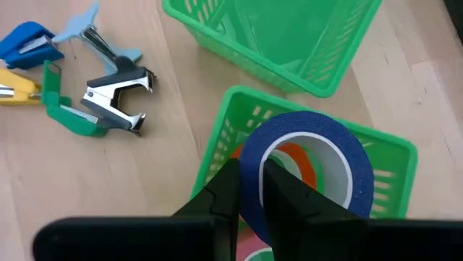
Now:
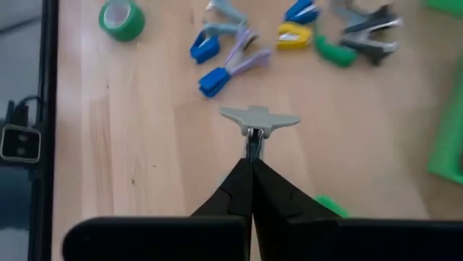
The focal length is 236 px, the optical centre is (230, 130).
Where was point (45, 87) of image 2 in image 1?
out of view
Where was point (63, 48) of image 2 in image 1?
out of view
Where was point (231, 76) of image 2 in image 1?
out of view
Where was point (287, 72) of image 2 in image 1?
[11, 145]
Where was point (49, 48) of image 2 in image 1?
out of view
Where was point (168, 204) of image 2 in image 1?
out of view
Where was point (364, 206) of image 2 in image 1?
out of view
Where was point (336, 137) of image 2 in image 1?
hidden
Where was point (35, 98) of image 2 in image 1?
out of view
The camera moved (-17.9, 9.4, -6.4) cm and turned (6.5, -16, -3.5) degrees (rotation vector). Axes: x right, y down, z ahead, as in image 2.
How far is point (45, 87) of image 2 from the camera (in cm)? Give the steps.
Same point in image 1: out of view, so can't triangulate
Depth by eye ~ 35.8 cm
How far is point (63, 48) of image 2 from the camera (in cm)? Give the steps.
Same point in image 1: out of view, so can't triangulate
Depth by eye ~ 37.3 cm
